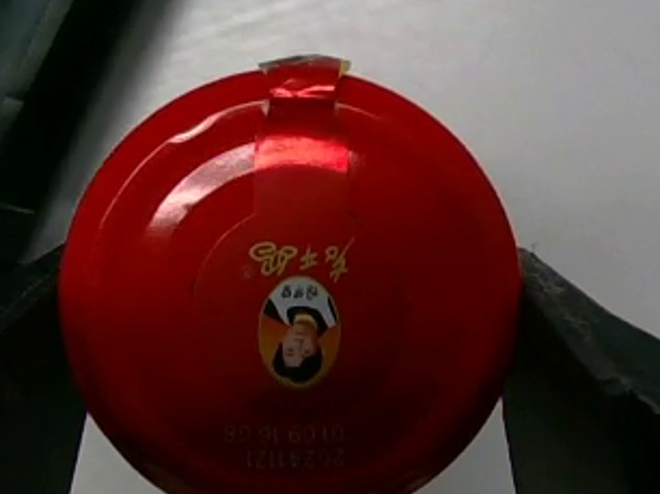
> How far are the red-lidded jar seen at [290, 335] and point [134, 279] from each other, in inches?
roughly 0.9 in
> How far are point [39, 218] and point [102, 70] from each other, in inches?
roughly 1.9 in
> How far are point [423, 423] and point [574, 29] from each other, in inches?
roughly 7.6 in
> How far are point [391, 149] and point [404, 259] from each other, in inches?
roughly 0.6 in
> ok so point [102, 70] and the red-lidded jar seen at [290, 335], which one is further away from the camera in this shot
Probably point [102, 70].
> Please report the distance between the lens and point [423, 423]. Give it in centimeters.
Maybe 11.8 cm.
